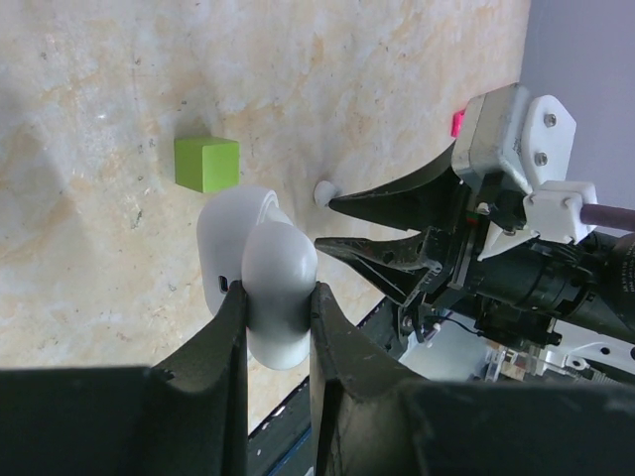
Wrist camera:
direct distance pixel (173, 79)–the green cube near (206, 163): 47 millimeters.
the earbud near (322, 190) → the white charging case near (258, 248) length: 219 millimeters.
the green cube near (206, 163) range from camera: 218 millimeters.
sensor-to-earbud near (322, 190) distance: 339 millimeters.
pixel (627, 180) vs pixel (78, 25) depth delta: 494 millimeters.
lens-to-white charging case near (258, 248) distance: 125 millimeters.
